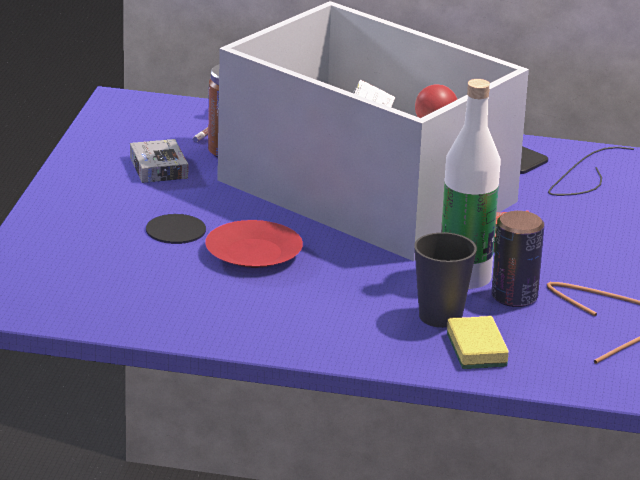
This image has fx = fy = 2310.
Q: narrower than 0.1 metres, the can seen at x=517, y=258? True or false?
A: True
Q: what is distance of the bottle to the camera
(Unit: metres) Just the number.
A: 3.2
